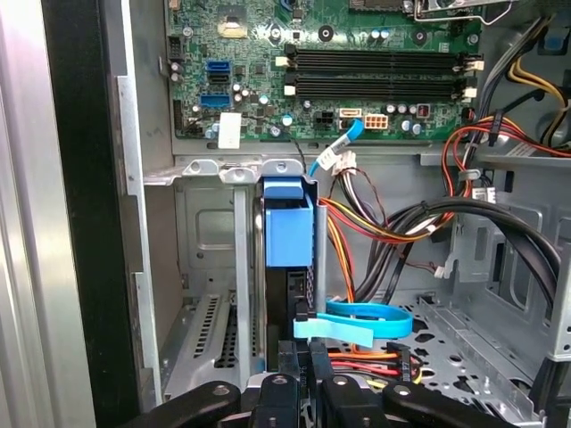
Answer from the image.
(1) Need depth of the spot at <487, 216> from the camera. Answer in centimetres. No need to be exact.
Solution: 23 centimetres
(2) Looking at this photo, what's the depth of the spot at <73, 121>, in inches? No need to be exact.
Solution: 5 inches
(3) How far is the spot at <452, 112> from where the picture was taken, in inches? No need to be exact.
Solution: 11 inches
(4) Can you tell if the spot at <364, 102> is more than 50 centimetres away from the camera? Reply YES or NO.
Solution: NO
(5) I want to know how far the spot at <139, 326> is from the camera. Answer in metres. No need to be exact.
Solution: 0.15 metres
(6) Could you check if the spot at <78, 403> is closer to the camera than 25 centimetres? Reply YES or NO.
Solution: NO
